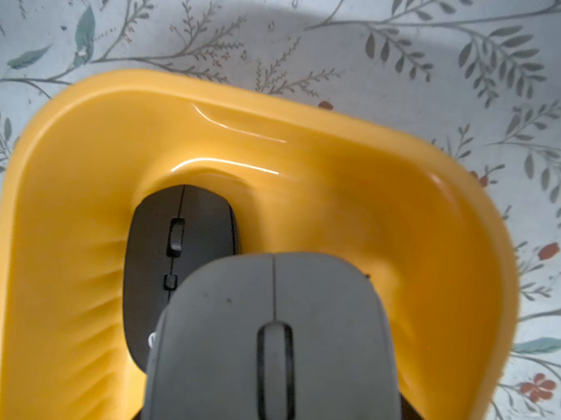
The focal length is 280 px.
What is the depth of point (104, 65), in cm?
15.1
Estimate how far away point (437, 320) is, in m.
0.11
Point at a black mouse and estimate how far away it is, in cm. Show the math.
Pixel: (182, 233)
Edge pixels: (123, 311), (215, 193)
Apparent size = √((215 − 123)² + (311 − 193)²) = 150 px
Physical size ≈ 6.9 cm
Depth = focal length × physical size ÷ apparent size = 280 × 6.9 ÷ 150 = 12.9 cm
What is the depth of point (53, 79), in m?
0.15
